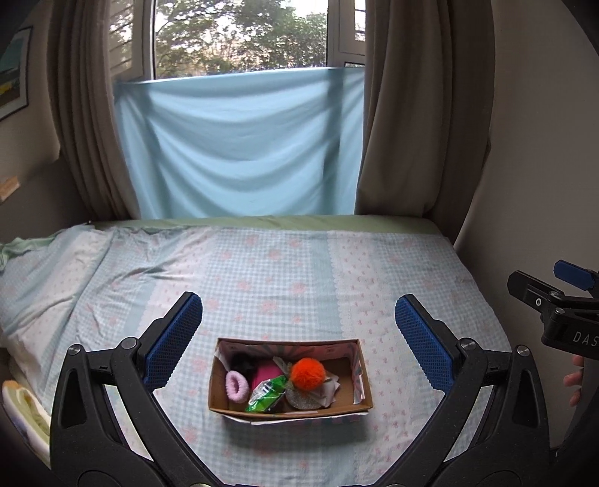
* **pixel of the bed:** (285, 270)
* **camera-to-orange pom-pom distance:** 40 centimetres
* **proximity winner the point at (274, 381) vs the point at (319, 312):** the point at (274, 381)
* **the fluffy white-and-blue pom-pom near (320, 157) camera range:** fluffy white-and-blue pom-pom not found
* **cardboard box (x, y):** (360, 401)
